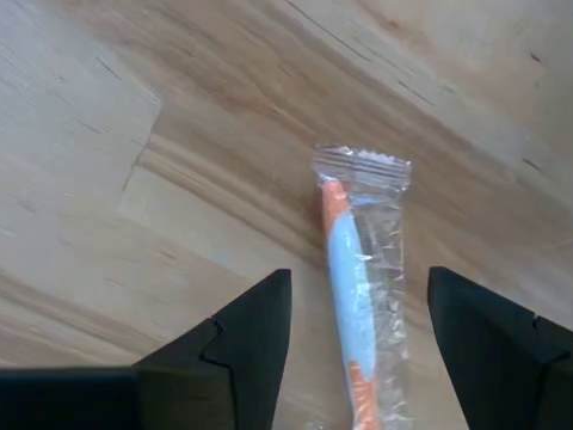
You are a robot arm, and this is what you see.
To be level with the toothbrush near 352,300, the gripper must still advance 0.6 inches.
